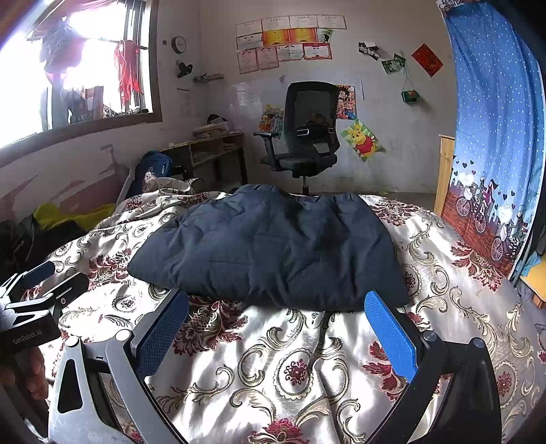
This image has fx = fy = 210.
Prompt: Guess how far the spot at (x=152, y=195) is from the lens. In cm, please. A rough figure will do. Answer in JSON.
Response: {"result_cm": 77}

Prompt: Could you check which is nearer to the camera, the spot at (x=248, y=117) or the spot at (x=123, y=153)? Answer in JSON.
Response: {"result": "spot at (x=123, y=153)"}

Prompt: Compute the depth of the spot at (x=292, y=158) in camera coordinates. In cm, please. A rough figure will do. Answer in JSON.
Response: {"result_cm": 129}

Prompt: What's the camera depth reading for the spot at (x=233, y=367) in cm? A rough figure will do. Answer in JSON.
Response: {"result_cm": 25}

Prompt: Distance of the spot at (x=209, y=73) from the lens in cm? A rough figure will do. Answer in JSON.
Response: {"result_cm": 171}

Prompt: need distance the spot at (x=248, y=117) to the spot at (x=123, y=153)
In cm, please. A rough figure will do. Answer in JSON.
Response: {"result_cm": 137}

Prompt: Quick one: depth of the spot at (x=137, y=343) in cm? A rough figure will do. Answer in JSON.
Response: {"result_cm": 6}

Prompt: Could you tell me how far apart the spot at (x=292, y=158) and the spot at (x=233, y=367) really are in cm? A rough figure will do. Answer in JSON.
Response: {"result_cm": 124}

